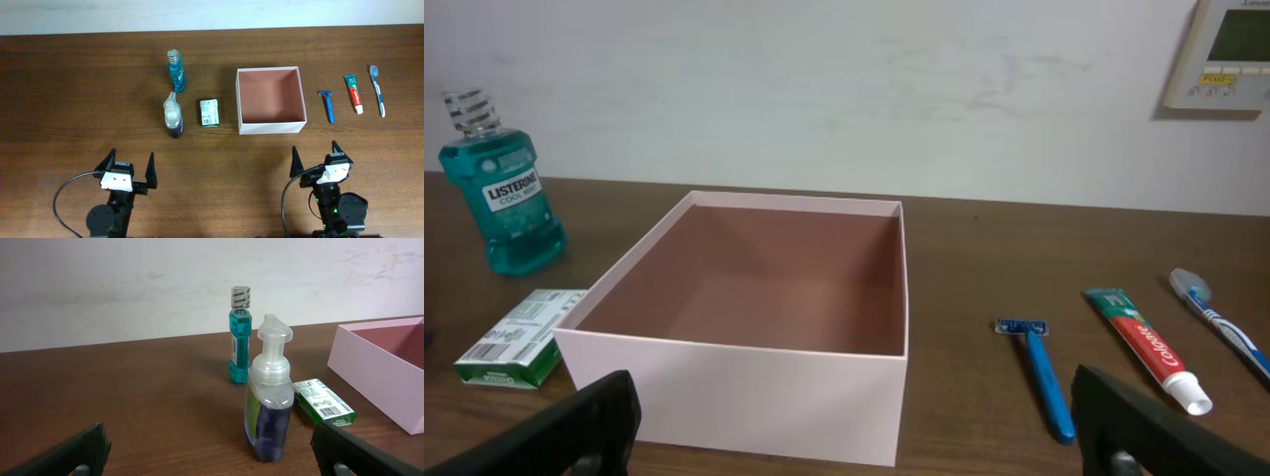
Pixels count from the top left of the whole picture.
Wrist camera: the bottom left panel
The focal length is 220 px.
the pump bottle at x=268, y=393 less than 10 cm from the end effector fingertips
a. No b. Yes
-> a
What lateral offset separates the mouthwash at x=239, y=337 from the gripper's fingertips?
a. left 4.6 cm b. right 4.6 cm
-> b
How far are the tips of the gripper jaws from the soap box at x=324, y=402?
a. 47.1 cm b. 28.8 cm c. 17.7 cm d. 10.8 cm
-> b
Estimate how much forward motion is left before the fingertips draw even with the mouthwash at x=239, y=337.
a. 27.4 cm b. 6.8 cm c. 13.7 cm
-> a
